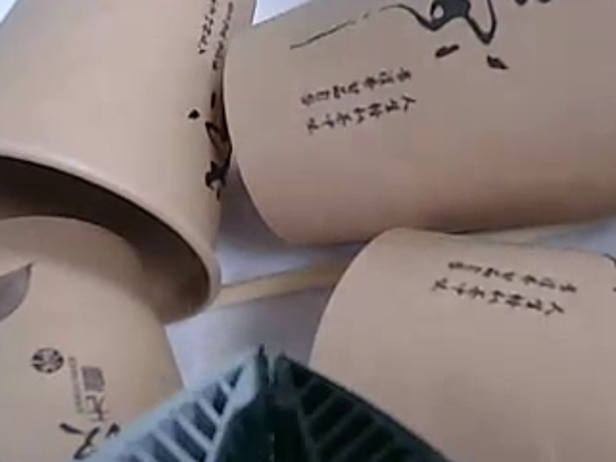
Determine the distance from the surface at (x=219, y=79) to the surface at (x=311, y=85). Report lengths in centimetres.
2.8

the camera and the surface at (x=582, y=271) more than 7 cm apart? Write 1 for yes and 0 for no.
1

What's the z-distance of the surface at (x=580, y=296) from the camera in centimetres?
13.9

Looking at this photo, what's the depth of the surface at (x=386, y=225) in centimetres?
17.3

